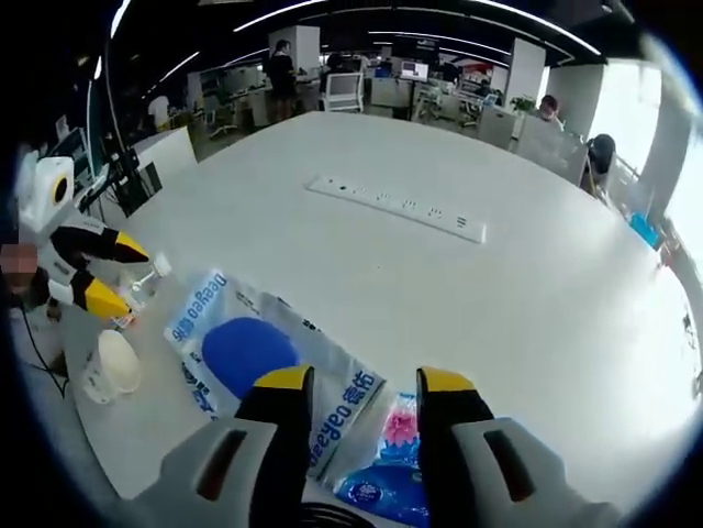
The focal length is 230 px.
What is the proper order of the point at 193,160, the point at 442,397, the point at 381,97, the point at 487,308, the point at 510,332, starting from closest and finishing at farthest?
the point at 442,397 → the point at 510,332 → the point at 487,308 → the point at 193,160 → the point at 381,97

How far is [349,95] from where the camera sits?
7.377 ft

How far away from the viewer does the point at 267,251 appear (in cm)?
27.6

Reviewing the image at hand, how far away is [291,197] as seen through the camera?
1.173 ft

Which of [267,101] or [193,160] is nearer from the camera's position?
[193,160]

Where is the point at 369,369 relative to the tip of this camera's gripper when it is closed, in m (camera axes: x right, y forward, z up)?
(-0.005, 0.059, -0.032)

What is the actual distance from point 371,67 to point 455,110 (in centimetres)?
200.8

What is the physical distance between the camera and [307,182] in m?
0.39

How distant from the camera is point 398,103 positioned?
372.6 centimetres

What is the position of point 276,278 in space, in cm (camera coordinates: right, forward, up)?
(-9.7, 24.8, -1.3)

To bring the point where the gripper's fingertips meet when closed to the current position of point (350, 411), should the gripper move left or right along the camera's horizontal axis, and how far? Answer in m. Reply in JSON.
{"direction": "left", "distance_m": 0.020}

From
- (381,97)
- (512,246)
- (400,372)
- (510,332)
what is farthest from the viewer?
(381,97)

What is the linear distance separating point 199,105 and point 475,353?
17.932 feet

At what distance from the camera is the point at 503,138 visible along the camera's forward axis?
2024 mm

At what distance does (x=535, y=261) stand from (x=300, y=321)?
33.0 cm

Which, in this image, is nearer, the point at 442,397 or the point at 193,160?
the point at 442,397

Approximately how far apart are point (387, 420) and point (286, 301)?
151 mm

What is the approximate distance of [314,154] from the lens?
18.95 inches

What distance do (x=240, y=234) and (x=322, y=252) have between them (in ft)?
0.43

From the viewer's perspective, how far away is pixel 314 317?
219 millimetres

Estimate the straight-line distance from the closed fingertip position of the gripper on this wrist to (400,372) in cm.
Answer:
7.1

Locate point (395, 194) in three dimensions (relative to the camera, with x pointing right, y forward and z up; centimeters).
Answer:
(5.5, 36.8, 12.1)

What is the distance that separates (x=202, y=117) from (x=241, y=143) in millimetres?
4549

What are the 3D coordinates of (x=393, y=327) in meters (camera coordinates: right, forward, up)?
(0.030, 0.214, -0.057)

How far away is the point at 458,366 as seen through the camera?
186 mm

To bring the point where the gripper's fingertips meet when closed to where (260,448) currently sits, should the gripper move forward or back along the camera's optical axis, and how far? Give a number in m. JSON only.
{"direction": "back", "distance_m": 0.084}

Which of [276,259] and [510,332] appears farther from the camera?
[276,259]
